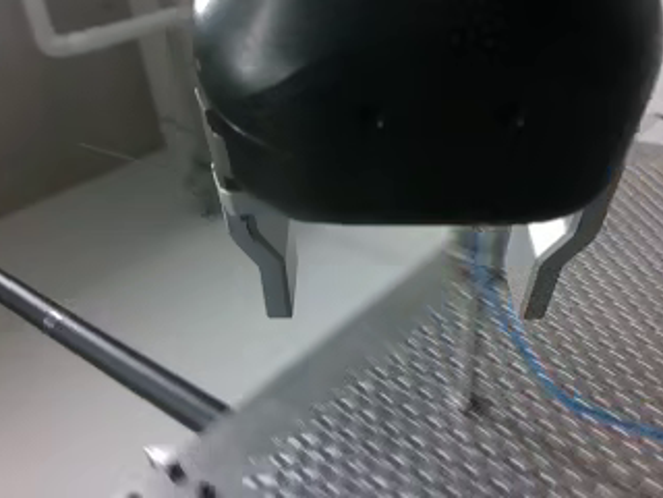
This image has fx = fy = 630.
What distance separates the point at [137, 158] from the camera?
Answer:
2693 millimetres.
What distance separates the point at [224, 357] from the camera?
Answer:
1567 millimetres.
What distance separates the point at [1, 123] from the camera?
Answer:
2288 millimetres.
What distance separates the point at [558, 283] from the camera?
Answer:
541 millimetres.
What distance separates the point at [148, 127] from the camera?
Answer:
2673 millimetres.
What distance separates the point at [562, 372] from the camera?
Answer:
446 millimetres.
